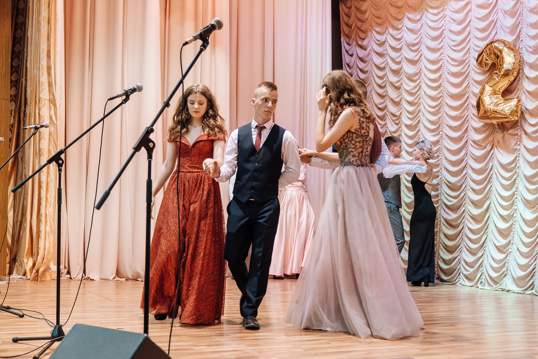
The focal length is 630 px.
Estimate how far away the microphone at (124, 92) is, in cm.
381.0
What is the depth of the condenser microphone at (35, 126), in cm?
508.0
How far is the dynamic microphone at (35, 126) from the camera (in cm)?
508.0
